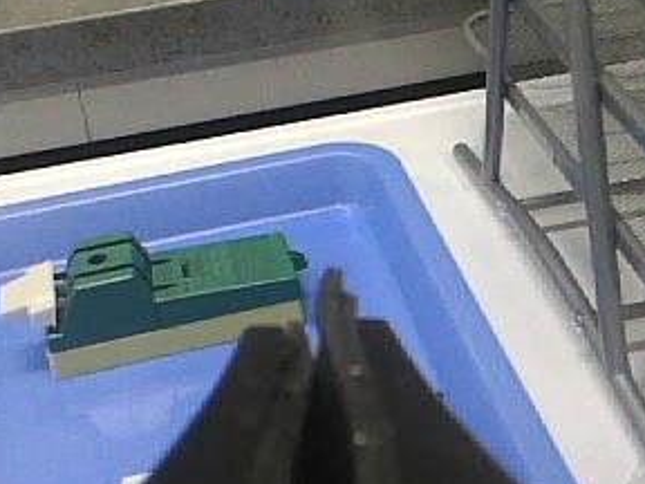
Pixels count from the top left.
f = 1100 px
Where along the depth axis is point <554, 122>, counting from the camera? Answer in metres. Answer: ~0.565 metres
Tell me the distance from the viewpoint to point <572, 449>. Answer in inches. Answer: ~17.7 inches
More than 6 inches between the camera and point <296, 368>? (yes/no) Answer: No
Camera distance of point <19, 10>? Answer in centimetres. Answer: ~67.9 centimetres
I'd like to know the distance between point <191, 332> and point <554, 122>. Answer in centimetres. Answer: ~21.4 centimetres
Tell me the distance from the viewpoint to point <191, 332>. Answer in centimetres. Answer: ~51.7 centimetres
